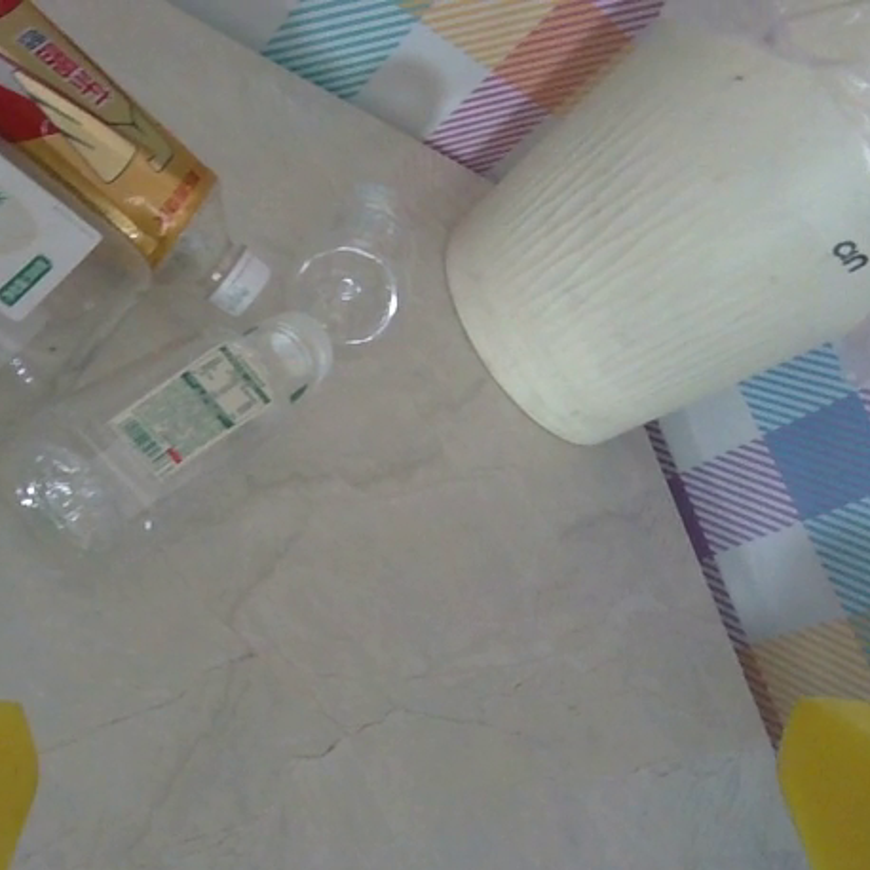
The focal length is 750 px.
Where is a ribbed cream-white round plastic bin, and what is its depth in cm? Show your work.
Pixel: (703, 226)
Edge pixels: (457, 304), (862, 135)
Apparent size = sqrt((862 - 457)^2 + (304 - 135)^2) = 439 px
Actual size ≈ 26.5 cm
Distance = focal length * actual size / apparent size = 750 * 26.5 / 439 = 45.3 cm
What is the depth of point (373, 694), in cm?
34.8
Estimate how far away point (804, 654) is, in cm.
65.9
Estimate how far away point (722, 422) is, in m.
0.73
